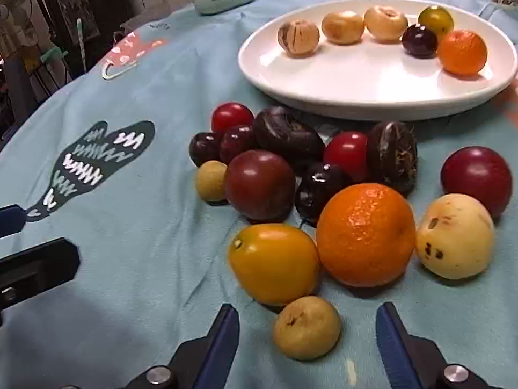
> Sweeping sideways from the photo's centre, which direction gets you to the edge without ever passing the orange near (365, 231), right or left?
Left
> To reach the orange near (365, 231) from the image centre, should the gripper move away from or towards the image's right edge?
Towards
